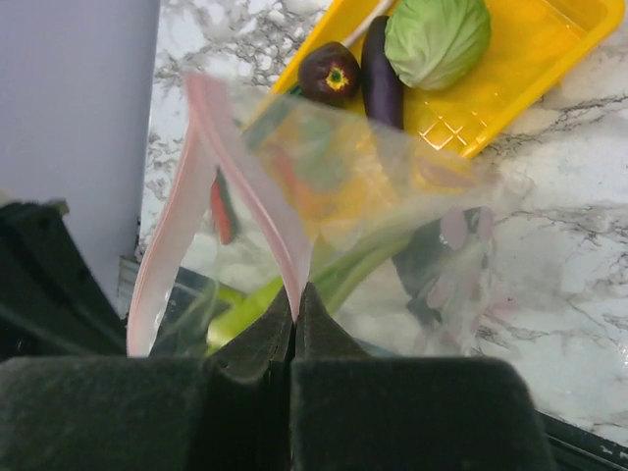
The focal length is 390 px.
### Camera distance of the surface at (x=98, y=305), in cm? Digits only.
20.5

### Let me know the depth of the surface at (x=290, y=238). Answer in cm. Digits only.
9.4

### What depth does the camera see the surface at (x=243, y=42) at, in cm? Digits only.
60.6

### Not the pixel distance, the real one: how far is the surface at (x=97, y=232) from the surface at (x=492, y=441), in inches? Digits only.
34.5

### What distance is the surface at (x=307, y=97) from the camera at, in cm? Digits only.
44.6

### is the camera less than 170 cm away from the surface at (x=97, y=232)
yes

